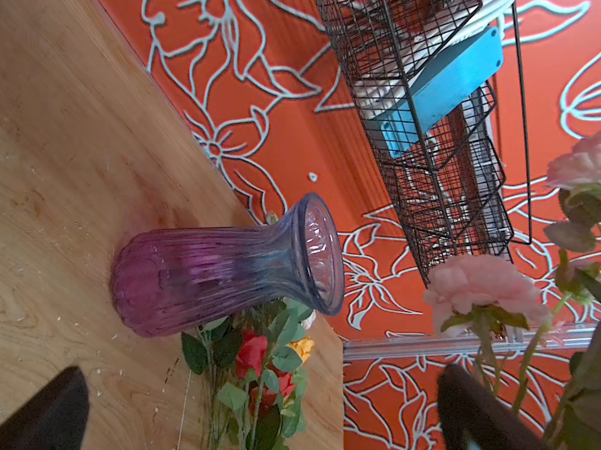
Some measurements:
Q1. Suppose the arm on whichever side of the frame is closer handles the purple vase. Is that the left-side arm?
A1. yes

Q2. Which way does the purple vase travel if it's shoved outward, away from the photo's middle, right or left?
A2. left

